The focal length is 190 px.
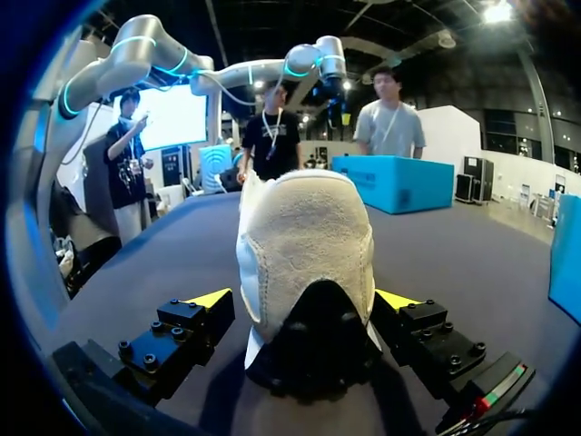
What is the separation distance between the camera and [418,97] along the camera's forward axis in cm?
418.8

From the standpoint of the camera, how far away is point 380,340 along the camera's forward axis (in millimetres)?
112

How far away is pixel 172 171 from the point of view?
161.16 inches

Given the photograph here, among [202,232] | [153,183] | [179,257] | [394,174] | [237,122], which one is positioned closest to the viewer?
[179,257]

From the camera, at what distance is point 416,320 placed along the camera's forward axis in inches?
2.49

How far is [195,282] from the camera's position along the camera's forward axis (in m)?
0.20

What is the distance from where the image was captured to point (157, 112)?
1.21 meters

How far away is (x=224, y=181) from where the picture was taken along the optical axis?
2.63 meters

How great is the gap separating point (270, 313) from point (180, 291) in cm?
17.7

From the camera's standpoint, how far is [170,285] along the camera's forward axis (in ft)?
0.61

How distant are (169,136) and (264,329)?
1995 mm

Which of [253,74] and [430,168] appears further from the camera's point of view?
[253,74]

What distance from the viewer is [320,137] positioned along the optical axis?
21.330ft

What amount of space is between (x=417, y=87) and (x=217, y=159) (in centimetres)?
610.9

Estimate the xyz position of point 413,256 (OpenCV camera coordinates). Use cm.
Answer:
(15.9, 4.8, 23.9)

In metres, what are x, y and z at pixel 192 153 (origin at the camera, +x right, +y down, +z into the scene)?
(-2.861, -1.803, 4.136)

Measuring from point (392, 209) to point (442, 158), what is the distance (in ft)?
18.24

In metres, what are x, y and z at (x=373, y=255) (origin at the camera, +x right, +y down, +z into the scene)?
(0.099, 0.045, 0.252)

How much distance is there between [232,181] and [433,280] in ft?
9.08

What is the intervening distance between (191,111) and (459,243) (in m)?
2.13

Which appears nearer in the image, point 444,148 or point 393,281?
point 393,281

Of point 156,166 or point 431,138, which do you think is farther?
point 431,138

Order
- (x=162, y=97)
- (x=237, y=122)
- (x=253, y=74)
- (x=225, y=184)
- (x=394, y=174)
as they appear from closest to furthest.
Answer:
1. (x=394, y=174)
2. (x=253, y=74)
3. (x=162, y=97)
4. (x=225, y=184)
5. (x=237, y=122)
